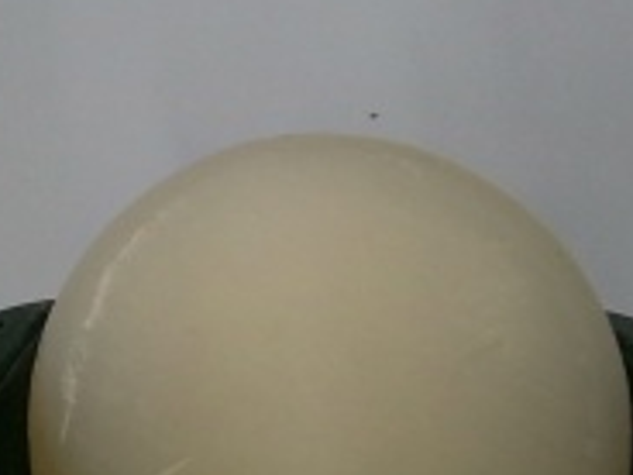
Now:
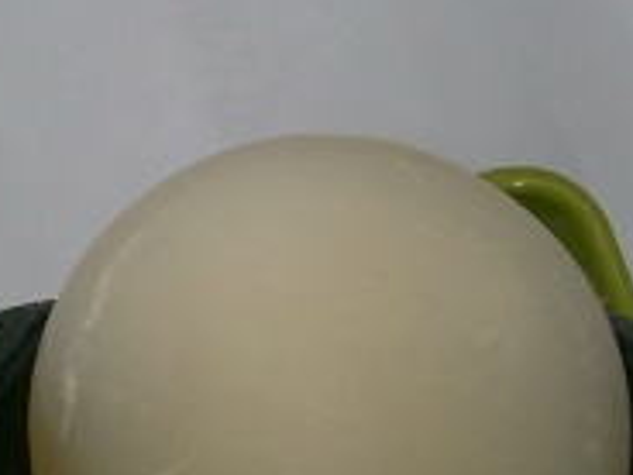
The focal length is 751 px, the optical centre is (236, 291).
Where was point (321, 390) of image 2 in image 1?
moved
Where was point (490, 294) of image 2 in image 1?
moved
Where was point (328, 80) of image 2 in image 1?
out of view
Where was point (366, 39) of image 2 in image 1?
out of view
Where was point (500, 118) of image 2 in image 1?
out of view
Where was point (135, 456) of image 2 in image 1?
moved
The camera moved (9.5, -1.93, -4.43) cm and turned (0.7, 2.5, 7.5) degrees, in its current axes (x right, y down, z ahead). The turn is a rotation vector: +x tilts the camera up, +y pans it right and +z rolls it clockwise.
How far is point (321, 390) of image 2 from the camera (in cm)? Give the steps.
Same point in image 1: it moved, so can't triangulate
Estimated depth ≈ 7.3 cm
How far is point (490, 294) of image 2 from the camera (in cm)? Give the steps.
Same point in image 1: it moved, so can't triangulate
Estimated depth ≈ 7.5 cm
